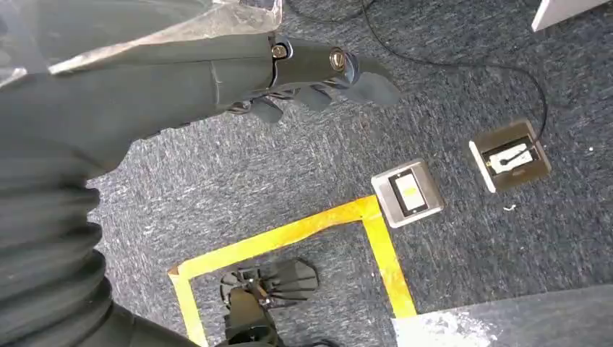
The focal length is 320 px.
Query: Find the depth of point (228, 181). No need to be exact.
Result: approximately 0.75 meters
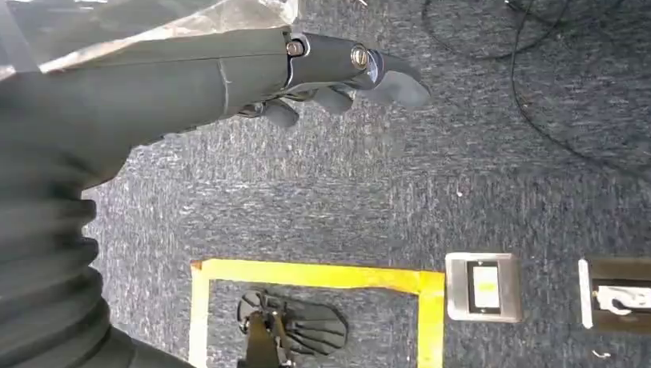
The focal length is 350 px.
Query: Find the depth of point (495, 322). No need to be exact.
Result: approximately 0.60 meters
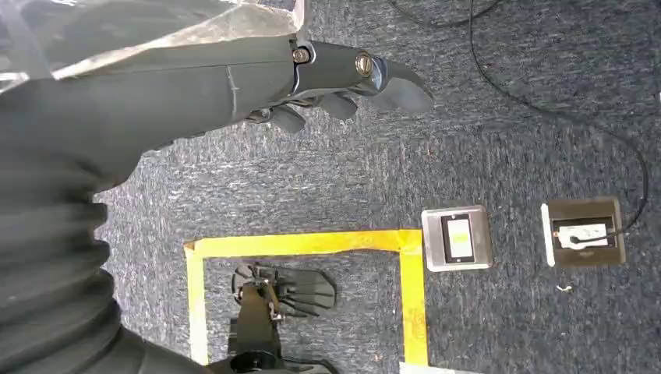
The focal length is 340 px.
Query: Find the depth of point (455, 213). No need to be exact.
Result: approximately 0.64 meters
